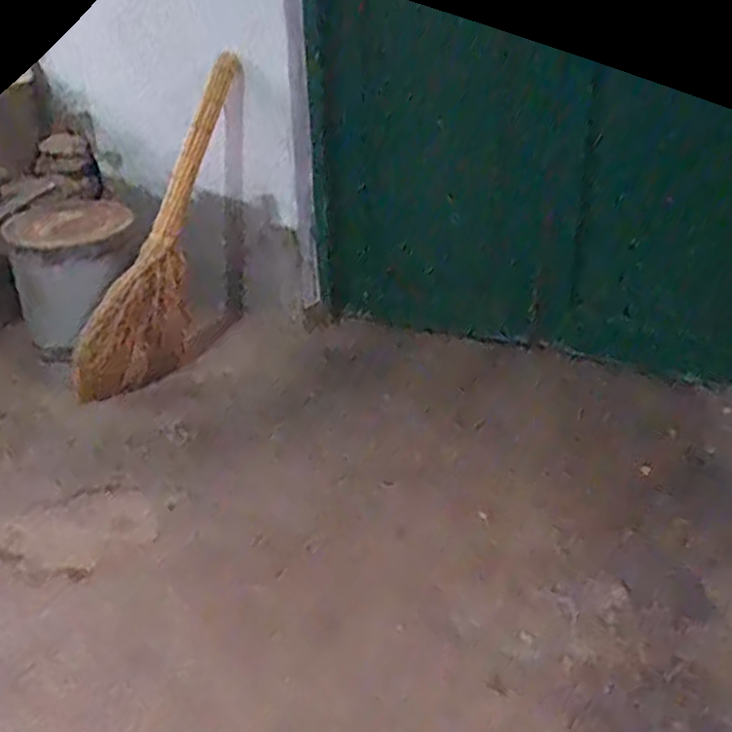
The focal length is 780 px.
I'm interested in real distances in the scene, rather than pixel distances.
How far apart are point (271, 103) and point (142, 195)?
39.6 centimetres

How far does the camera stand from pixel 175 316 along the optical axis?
5.232 feet

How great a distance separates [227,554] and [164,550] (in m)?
0.100

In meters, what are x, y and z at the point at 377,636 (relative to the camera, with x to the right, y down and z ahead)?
(0.015, 0.351, 1.016)

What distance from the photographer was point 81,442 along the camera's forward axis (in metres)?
1.374

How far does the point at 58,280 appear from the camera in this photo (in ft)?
4.929

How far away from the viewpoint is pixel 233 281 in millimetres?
1797

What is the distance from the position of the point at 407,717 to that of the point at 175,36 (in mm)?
1436

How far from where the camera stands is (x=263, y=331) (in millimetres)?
1824

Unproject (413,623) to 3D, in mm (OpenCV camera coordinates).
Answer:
(62, 340, 1034)

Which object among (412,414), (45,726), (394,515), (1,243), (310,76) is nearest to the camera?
(45,726)

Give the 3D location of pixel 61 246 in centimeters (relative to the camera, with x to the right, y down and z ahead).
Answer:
(-57.4, -22.5, 147.7)

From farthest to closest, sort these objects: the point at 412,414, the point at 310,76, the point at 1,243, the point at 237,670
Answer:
1. the point at 310,76
2. the point at 1,243
3. the point at 412,414
4. the point at 237,670

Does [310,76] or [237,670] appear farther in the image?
[310,76]

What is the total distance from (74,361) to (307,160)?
0.638m

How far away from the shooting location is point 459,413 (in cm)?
121.9

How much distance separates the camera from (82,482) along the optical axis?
1319 millimetres

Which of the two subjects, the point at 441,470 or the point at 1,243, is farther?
the point at 1,243

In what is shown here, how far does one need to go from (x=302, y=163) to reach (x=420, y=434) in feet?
2.327

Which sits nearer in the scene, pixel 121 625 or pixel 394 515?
pixel 121 625

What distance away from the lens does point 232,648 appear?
3.496 feet

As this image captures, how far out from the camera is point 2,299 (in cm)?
161.5

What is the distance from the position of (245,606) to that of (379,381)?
0.393 metres
